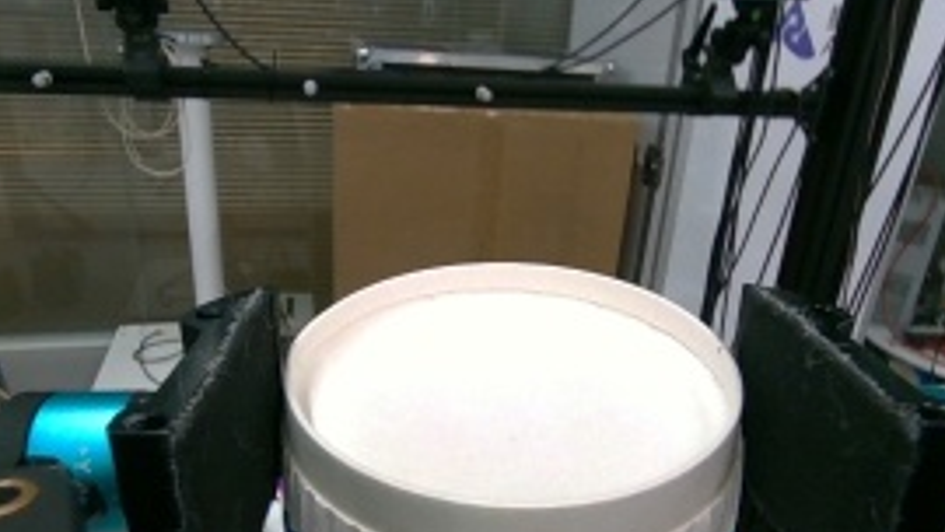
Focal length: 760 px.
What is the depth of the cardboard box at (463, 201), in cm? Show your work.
Real size ≈ 70.2 cm
Opposite edges: (337, 201), (624, 201)
Size in pixels = 624 - 337 = 287 px
Distance = focal length * real size / size in pixels = 760 * 70.2 / 287 = 185.9 cm
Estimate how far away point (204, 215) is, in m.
2.005
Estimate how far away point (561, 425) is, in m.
0.091
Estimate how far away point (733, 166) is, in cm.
119.8
